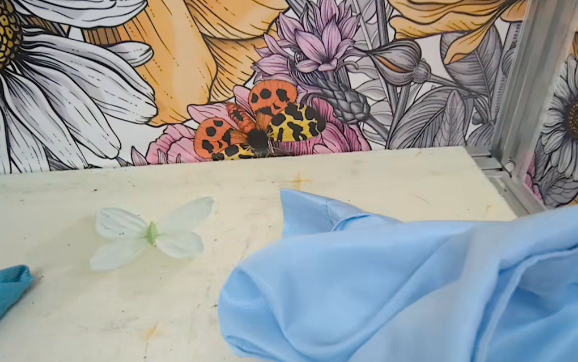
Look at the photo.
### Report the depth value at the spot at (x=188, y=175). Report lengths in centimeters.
42.3 centimeters

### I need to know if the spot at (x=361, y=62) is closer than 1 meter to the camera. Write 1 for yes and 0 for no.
1

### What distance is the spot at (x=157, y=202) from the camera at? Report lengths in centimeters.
38.6 centimeters

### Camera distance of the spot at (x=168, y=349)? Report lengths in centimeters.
25.2 centimeters

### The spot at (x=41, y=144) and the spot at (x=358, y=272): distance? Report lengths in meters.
0.423 meters

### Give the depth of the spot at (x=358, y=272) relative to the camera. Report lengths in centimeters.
18.7 centimeters

